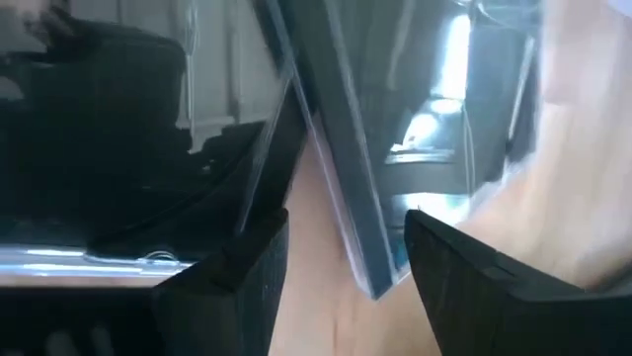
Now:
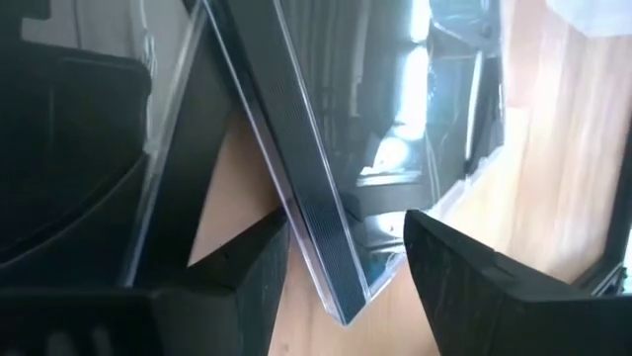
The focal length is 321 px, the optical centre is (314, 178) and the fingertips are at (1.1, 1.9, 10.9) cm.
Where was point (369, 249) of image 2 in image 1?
[396, 228]
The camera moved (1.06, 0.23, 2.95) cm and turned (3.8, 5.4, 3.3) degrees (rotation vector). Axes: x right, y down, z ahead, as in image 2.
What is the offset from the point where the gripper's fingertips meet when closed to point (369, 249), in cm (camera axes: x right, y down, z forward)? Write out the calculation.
Match in image 1: (396, 228)
Lens distortion: small
With the camera's turn undone = (396, 228) rotated by (-3.8, -5.4, -3.3) degrees = (369, 245)
Shift in y = 245 − 249 = -4 px, too small to triangulate
Depth by eye ≈ 12.6 cm
Right of the camera = (x − centre x) × depth / focal length = (369 − 314) × 12.6 / 321 = 2.2 cm
Down from the camera = (y − centre y) × depth / focal length = (249 − 178) × 12.6 / 321 = 2.8 cm
Offset = (right, down, depth) − fingertips = (2.2, 2.8, 12.6) − (1.1, 1.9, 10.9) = (1.1, 0.9, 1.7) cm
If I closed now, would that point be between the fingertips? maybe
